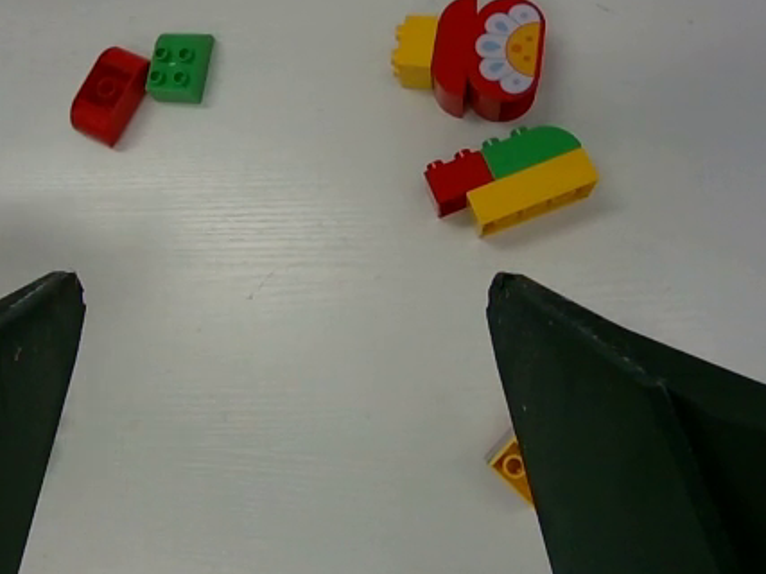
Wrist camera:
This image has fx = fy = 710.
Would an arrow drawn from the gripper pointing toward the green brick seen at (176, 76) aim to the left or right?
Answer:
Left.
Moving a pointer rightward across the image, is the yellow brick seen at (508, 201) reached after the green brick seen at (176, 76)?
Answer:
Yes.
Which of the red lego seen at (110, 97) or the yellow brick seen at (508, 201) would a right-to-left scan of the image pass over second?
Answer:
The red lego.
